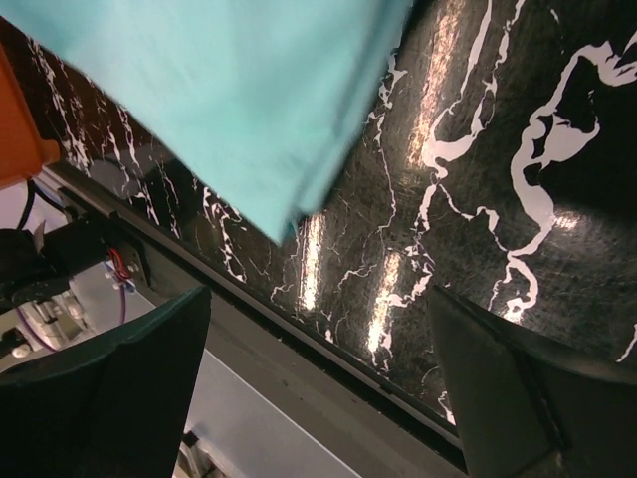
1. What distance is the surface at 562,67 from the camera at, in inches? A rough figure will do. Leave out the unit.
5
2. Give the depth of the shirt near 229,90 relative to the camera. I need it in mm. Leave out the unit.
209
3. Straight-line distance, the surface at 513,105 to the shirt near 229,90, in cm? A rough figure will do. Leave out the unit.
14
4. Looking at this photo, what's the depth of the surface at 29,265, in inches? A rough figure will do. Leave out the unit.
17
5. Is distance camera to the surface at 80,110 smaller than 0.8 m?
Yep
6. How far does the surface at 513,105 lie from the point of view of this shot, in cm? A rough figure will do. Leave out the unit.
15
